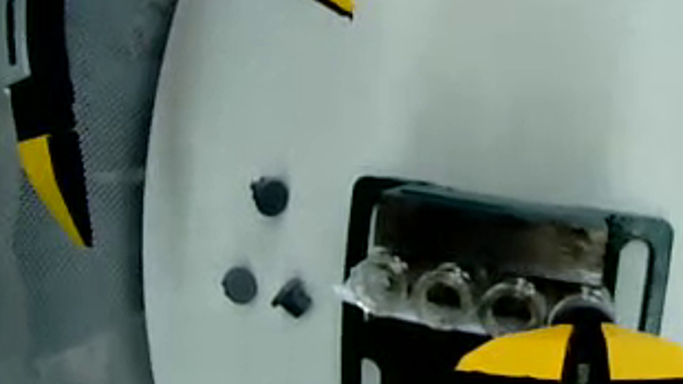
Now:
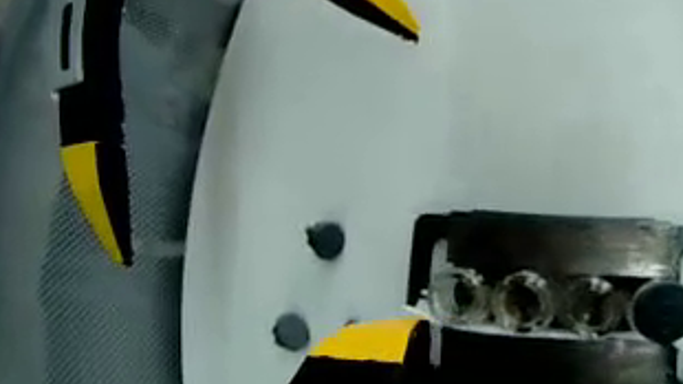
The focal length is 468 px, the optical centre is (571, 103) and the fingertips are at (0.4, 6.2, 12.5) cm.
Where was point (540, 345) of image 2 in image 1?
[456, 337]
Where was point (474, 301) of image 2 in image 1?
[398, 289]
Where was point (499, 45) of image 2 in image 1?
[454, 2]
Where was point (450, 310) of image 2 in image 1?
[376, 296]
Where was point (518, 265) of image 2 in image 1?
[447, 256]
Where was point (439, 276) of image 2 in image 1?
[370, 260]
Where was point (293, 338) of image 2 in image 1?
[241, 291]
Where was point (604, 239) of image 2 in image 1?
[538, 240]
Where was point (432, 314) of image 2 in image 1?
[360, 298]
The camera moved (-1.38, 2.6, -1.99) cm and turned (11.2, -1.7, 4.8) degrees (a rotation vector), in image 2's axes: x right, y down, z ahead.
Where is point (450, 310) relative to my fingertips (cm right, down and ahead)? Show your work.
In image 1: (376, 296)
Lens distortion: too large to triangulate
Depth ≈ 14.5 cm
Right of the camera ≈ -4.1 cm
Down from the camera ≈ 7.0 cm
Offset = (right, down, depth) - fingertips = (-4.1, 7.0, 14.5) - (0.4, 6.2, 12.5) = (-4.5, 0.8, 2.0) cm
Between the fingers? no
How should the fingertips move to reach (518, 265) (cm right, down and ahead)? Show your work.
In image 1: (447, 256)
Lens distortion: small
With the camera's turn undone = (447, 256) rotated by (-11.2, 1.7, -4.8) degrees = (469, 375)
Shift in y = 375 - 265 = 110 px
Pixels from centre = 375 - 103 = 272 px
Depth = (focal length × move down - pixels from centre × move ahead) / shift = (468 × 2.6 - 272 × (-1.99)) / 110 = (1216.8 - (-541.28)) / 110 = 1758.08 / 110 = 16.0 cm
Right of the camera ≈ -1.9 cm
Down from the camera ≈ 5.8 cm
Offset = (right, down, depth) - fingertips = (-1.9, 5.8, 16.0) - (0.4, 6.2, 12.5) = (-2.3, -0.4, 3.5) cm
Between the fingers? no
